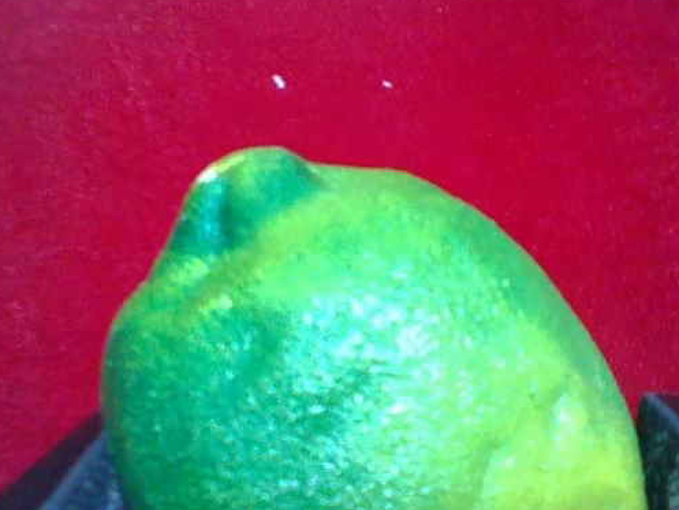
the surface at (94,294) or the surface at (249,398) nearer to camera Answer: surface at (249,398)
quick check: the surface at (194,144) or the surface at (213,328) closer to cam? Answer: surface at (213,328)
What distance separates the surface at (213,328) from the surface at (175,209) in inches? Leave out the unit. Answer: 4.9
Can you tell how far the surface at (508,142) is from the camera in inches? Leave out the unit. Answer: 8.6
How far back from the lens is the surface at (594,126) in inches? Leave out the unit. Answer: 8.7
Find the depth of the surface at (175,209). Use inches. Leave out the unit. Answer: 8.2
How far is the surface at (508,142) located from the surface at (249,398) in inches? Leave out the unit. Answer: 5.9
